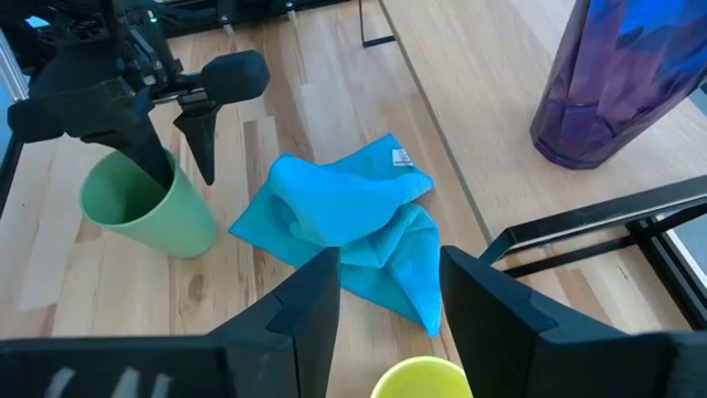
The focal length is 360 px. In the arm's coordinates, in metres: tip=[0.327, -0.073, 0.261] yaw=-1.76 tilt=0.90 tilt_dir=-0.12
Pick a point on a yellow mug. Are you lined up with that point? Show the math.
Yellow mug: pixel (425, 376)
Where the gripper would land, going straight down: (394, 366)
Error right in the image ≈ 0.023 m
Error up in the image ≈ -0.016 m
Image right, in the arm's axes = (cos(yaw), sin(yaw)) = (cos(-1.76), sin(-1.76)) = (-0.188, -0.982)
Image up, in the arm's axes = (-sin(yaw), cos(yaw)) = (0.982, -0.188)
Move = error right * image right + error up * image up = 0.023 * (-0.188, -0.982) + (-0.016) * (0.982, -0.188) = (-0.020, -0.020) m
New position = tip + move = (0.327, -0.073) + (-0.020, -0.020) = (0.307, -0.093) m
Distance to move = sqrt((-0.020)^2 + (-0.020)^2) = 0.028 m
Lined up (within 0.02 m)? 0.028 >= 0.02, so no
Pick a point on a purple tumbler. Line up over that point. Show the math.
Purple tumbler: pixel (630, 67)
Where the gripper would land, going straight down: (394, 366)
Error right in the image ≈ 0.130 m
Error up in the image ≈ 0.118 m
Image right, in the arm's axes = (cos(yaw), sin(yaw)) = (cos(-1.76), sin(-1.76)) = (-0.188, -0.982)
Image up, in the arm's axes = (-sin(yaw), cos(yaw)) = (0.982, -0.188)
Move = error right * image right + error up * image up = 0.130 * (-0.188, -0.982) + 0.118 * (0.982, -0.188) = (0.091, -0.150) m
New position = tip + move = (0.327, -0.073) + (0.091, -0.150) = (0.418, -0.223) m
Distance to move = sqrt(0.091^2 + (-0.150)^2) = 0.175 m
Lined up before moving (within 0.02 m)? 0.175 >= 0.02, so no
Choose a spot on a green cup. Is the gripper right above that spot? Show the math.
Green cup: pixel (162, 219)
Where the gripper would land, going straight down: (394, 366)
Error right in the image ≈ -0.200 m
Error up in the image ≈ 0.105 m
Image right, in the arm's axes = (cos(yaw), sin(yaw)) = (cos(-1.76), sin(-1.76)) = (-0.188, -0.982)
Image up, in the arm's axes = (-sin(yaw), cos(yaw)) = (0.982, -0.188)
Move = error right * image right + error up * image up = -0.200 * (-0.188, -0.982) + 0.105 * (0.982, -0.188) = (0.141, 0.177) m
New position = tip + move = (0.327, -0.073) + (0.141, 0.177) = (0.468, 0.104) m
Distance to move = sqrt(0.141^2 + 0.177^2) = 0.226 m
Lined up (within 0.02 m)? 0.226 >= 0.02, so no
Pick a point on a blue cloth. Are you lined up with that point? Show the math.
Blue cloth: pixel (337, 205)
Where the gripper would land, going straight down: (394, 366)
Error right in the image ≈ -0.052 m
Error up in the image ≈ 0.144 m
Image right, in the arm's axes = (cos(yaw), sin(yaw)) = (cos(-1.76), sin(-1.76)) = (-0.188, -0.982)
Image up, in the arm's axes = (-sin(yaw), cos(yaw)) = (0.982, -0.188)
Move = error right * image right + error up * image up = -0.052 * (-0.188, -0.982) + 0.144 * (0.982, -0.188) = (0.151, 0.024) m
New position = tip + move = (0.327, -0.073) + (0.151, 0.024) = (0.478, -0.049) m
Distance to move = sqrt(0.151^2 + 0.024^2) = 0.153 m
Lined up (within 0.02 m)? 0.153 >= 0.02, so no
